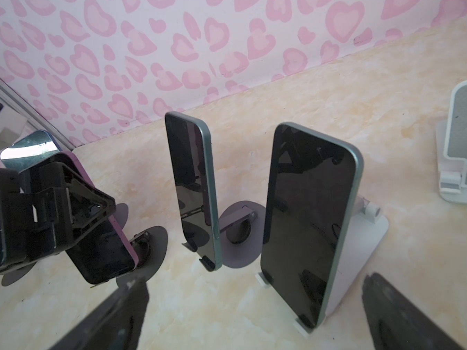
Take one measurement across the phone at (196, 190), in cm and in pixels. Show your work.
Physical size ≈ 15.0 cm
Edges: (185, 115), (208, 270)
Apparent size = √((208 - 185)² + (270 - 115)²) = 157 px
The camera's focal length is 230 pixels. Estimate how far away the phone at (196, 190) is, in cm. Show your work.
Depth = focal length · physical size / apparent size = 230 · 15.0 / 157 = 22.0 cm
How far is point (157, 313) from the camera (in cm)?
26.9
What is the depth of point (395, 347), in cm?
7.5
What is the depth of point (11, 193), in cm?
16.7
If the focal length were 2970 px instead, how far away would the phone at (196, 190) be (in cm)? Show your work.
Depth = focal length · physical size / apparent size = 2970 · 15.0 / 157 = 283.8 cm
